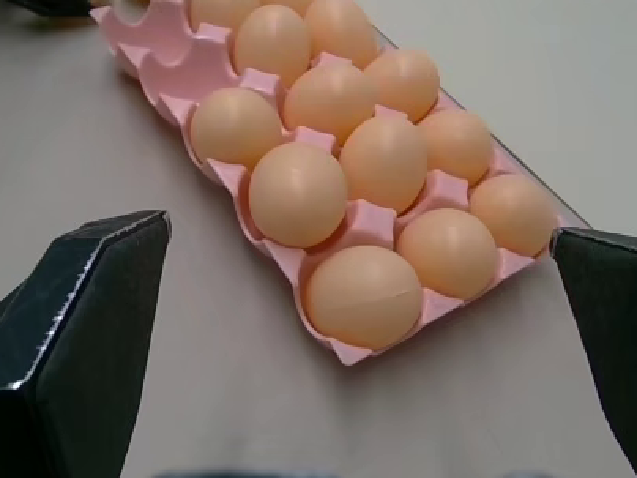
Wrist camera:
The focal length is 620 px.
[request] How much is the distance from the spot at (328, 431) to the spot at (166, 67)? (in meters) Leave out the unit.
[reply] 0.193
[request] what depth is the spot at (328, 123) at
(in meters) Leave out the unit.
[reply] 0.281
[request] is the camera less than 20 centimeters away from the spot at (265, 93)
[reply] No
